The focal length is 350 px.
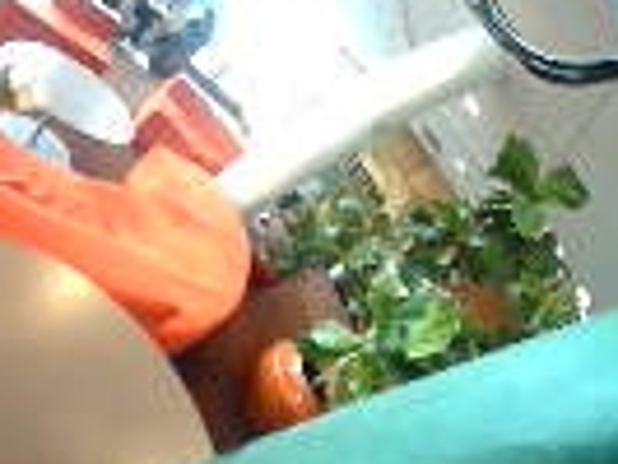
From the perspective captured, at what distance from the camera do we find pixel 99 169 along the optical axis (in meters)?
2.458

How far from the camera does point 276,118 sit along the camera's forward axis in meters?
5.965

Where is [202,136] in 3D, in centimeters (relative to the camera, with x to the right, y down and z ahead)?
(-95.0, -93.7, 336.5)

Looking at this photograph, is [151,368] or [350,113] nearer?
[151,368]

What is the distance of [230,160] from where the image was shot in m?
3.525

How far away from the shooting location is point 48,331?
479mm

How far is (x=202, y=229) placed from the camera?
2182 millimetres

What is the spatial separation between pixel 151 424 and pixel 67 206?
1071 mm

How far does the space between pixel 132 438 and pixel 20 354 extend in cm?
23.7

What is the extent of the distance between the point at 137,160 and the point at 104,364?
294.7 cm

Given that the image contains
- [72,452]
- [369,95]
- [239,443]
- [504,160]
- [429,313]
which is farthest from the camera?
[369,95]

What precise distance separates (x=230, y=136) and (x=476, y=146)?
3656 mm

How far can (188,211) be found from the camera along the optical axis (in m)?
2.179

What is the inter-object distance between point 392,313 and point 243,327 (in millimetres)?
1779

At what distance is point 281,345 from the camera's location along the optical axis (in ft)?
6.897

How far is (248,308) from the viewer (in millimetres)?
2957

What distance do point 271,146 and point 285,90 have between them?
292.4 cm

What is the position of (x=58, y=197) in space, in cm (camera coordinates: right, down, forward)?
(-93.7, -22.0, 122.2)

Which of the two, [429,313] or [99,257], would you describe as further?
[429,313]

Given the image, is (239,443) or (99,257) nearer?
(99,257)

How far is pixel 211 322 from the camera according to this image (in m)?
1.635

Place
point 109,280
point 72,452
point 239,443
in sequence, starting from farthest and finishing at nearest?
1. point 239,443
2. point 109,280
3. point 72,452

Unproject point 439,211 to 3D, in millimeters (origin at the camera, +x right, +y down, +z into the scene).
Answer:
(776, -163, 2183)
